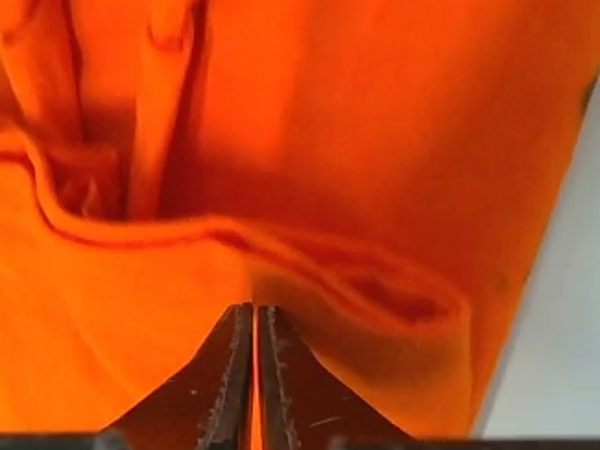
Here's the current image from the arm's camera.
<question>The surface at <165, 135> or the surface at <575, 168>: which one is nearer the camera?</question>
<answer>surface at <575, 168></answer>
<question>The surface at <45, 4> is how far from the orange cloth located at <215, 260>? [mm] Digits only.</question>
<answer>80</answer>
<question>Which is further into the scene, the surface at <189, 8> or the surface at <45, 4>?</question>
<answer>surface at <45, 4></answer>
<question>Tell which is farther away: the orange cloth located at <215, 260> or the surface at <71, 94>.</question>
<answer>surface at <71, 94></answer>
<question>Depth estimate for the surface at <386, 329>, please. [mm] Digits only.</question>
<answer>144</answer>
<question>How far does the surface at <523, 277> lie from the point of view of this shot? [mm] Digits only.</question>
<answer>140</answer>
